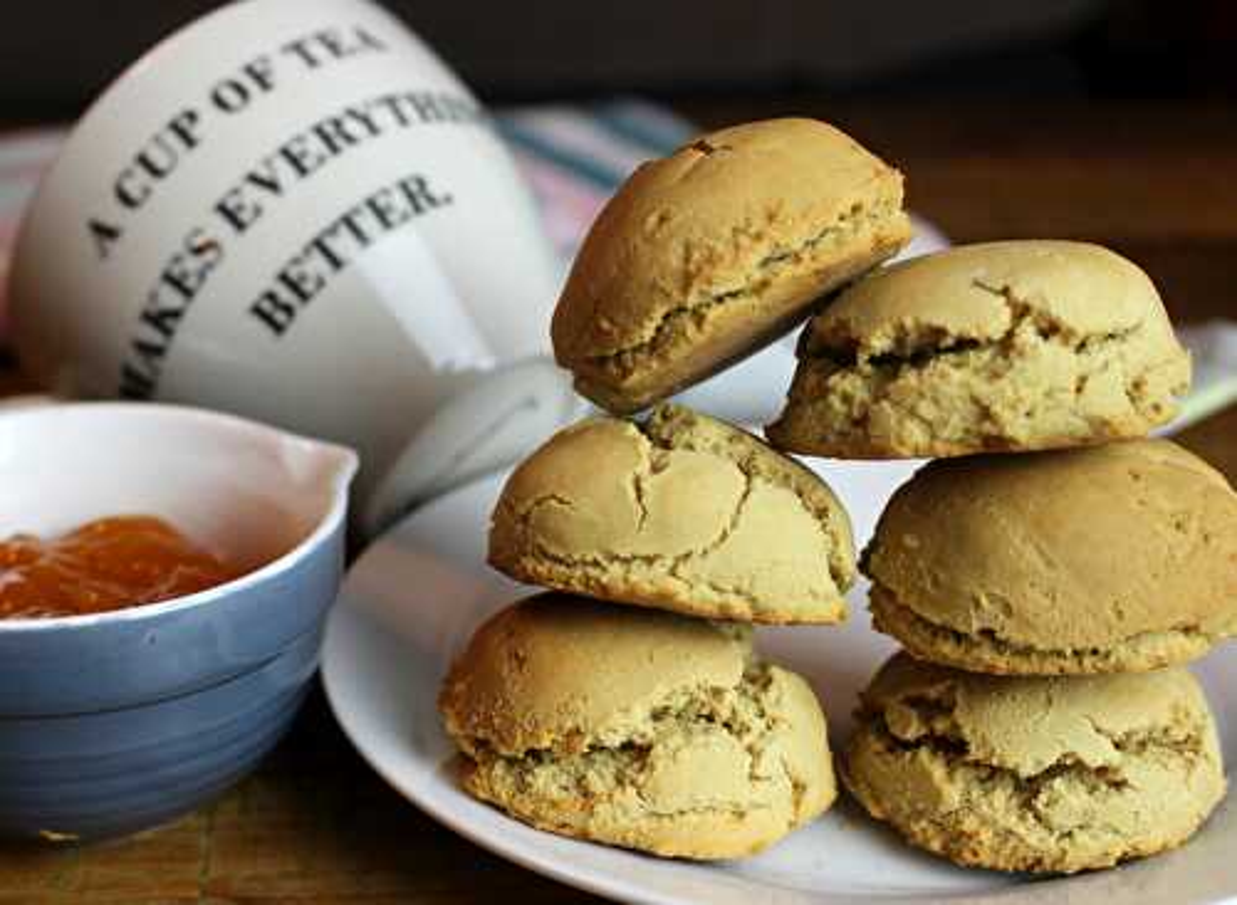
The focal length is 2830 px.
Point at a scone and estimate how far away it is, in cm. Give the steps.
Pixel: (985, 357)
Endpoints: (792, 386), (1168, 332)
Span in pixels = √((1168 − 792)² + (386 − 332)²) = 380 px
Real span ≈ 6.0 cm
Distance = focal length × real span / span in pixels = 2830 × 6.0 / 380 = 44.7 cm
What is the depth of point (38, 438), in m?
0.529
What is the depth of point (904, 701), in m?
0.480
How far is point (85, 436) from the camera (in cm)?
53.1
